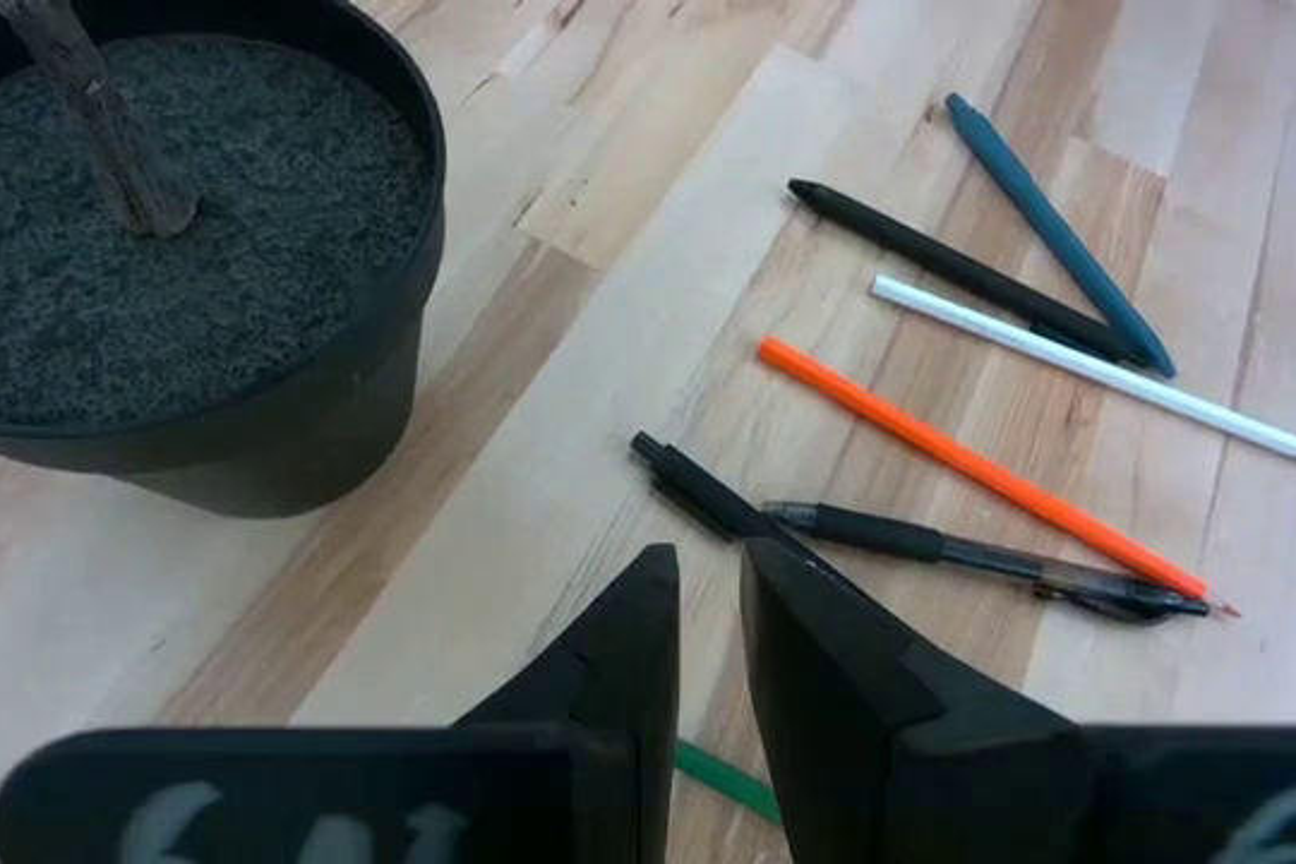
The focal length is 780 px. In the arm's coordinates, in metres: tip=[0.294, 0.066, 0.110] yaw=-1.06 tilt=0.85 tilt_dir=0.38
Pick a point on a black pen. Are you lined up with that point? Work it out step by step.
Black pen: pixel (1110, 591)
Where the gripper would land if lowered vertically: (610, 713)
Error right in the image ≈ 0.153 m
Error up in the image ≈ 0.036 m
Image right, in the arm's axes = (cos(yaw), sin(yaw)) = (cos(-1.06), sin(-1.06)) = (0.489, -0.872)
Image up, in the arm's axes = (-sin(yaw), cos(yaw)) = (0.872, 0.489)
Move = error right × image right + error up × image up = 0.153 × (0.489, -0.872) + 0.036 × (0.872, 0.489) = (0.106, -0.116) m
New position = tip + move = (0.294, 0.066) + (0.106, -0.116) = (0.400, -0.050) m
Length of the move = √(0.106² + (-0.116)²) = 0.157 m
Lined up (within 0.02 m)? 0.157 ≥ 0.02, so no
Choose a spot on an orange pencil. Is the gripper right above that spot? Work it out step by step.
Orange pencil: pixel (1040, 502)
Where the gripper would land if lowered vertically: (610, 713)
Error right in the image ≈ 0.139 m
Error up in the image ≈ 0.066 m
Image right, in the arm's axes = (cos(yaw), sin(yaw)) = (cos(-1.06), sin(-1.06)) = (0.489, -0.872)
Image up, in the arm's axes = (-sin(yaw), cos(yaw)) = (0.872, 0.489)
Move = error right × image right + error up × image up = 0.139 × (0.489, -0.872) + 0.066 × (0.872, 0.489) = (0.126, -0.089) m
New position = tip + move = (0.294, 0.066) + (0.126, -0.089) = (0.420, -0.023) m
Length of the move = √(0.126² + (-0.089)²) = 0.154 m
Lined up (within 0.02 m)? 0.154 ≥ 0.02, so no
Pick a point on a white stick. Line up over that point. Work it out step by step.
White stick: pixel (891, 289)
Where the gripper would land if lowered vertically: (610, 713)
Error right in the image ≈ 0.099 m
Error up in the image ≈ 0.146 m
Image right, in the arm's axes = (cos(yaw), sin(yaw)) = (cos(-1.06), sin(-1.06)) = (0.489, -0.872)
Image up, in the arm's axes = (-sin(yaw), cos(yaw)) = (0.872, 0.489)
Move = error right × image right + error up × image up = 0.099 × (0.489, -0.872) + 0.146 × (0.872, 0.489) = (0.176, -0.015) m
New position = tip + move = (0.294, 0.066) + (0.176, -0.015) = (0.470, 0.051) m
Length of the move = √(0.176² + (-0.015)²) = 0.177 m
Already lined up (within 0.02 m)? 0.177 ≥ 0.02, so no
